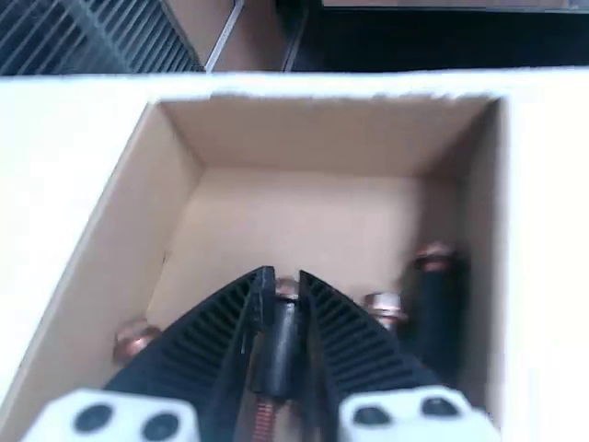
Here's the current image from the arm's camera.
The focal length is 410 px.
How much distance lies between the copper bolt at (278, 345) and the point at (98, 274), point to point, in centimetres? Roughly is fine. Say it as you would aloud.
Nine centimetres

What's the depth to the point at (16, 292), in centimetres? Roughly is fine. Say it as you would aloud.
Twenty-three centimetres

What depth would a depth sensor at the camera report for the upright black sleeve at (436, 296), in centimetres? Roughly is fine. Say it as you would aloud.
Sixteen centimetres

Which object lies further away from the lens, the point at (182, 266) or the copper bolt at (278, 345)?
The point at (182, 266)

Looking at this photo, what's the depth of the point at (132, 374), in centimetres? Roughly is fine. Say it as you would aloud.
Nine centimetres

